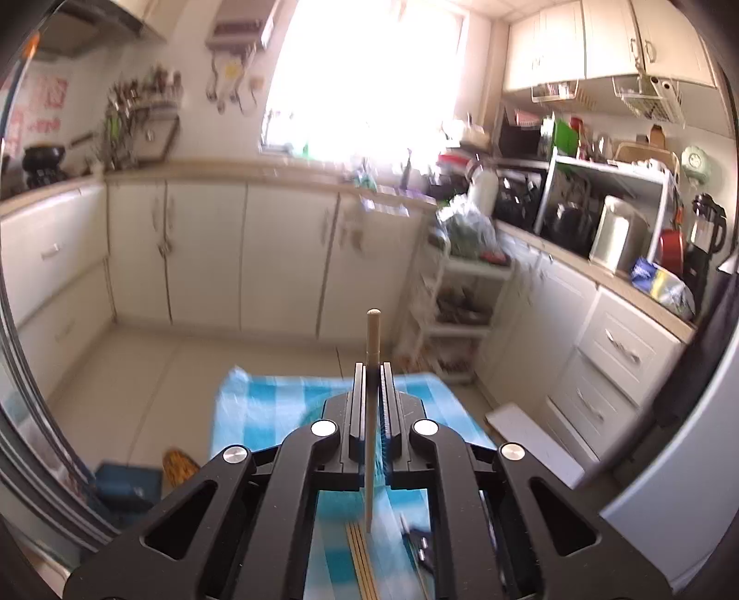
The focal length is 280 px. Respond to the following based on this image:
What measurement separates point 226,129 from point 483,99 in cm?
158.5

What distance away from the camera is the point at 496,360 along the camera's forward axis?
116.8cm

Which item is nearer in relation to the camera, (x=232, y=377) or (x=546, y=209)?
(x=232, y=377)

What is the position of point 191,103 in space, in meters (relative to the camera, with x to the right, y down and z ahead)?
(-1.011, -1.136, 1.103)

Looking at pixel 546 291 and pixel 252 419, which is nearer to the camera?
pixel 252 419

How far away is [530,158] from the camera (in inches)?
47.89

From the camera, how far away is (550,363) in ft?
2.823

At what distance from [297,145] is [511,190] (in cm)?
123.8

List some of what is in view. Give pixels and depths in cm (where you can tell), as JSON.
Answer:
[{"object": "shelf rack", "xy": [456, 304], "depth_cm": 116.2}, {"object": "wooden chopstick", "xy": [371, 332]}]

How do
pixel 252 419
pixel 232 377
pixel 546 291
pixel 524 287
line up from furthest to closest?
pixel 524 287 > pixel 546 291 > pixel 232 377 > pixel 252 419

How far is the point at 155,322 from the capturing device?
113.1 centimetres

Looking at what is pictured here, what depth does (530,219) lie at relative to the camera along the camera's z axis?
3.907 feet

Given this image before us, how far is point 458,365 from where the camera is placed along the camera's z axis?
1279mm

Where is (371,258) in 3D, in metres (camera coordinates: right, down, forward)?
(0.017, -0.176, 1.204)

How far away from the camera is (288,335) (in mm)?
1311

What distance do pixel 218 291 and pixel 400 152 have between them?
1289 mm

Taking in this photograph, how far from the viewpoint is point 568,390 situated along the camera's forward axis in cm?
75.4

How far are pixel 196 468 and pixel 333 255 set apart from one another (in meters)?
0.942
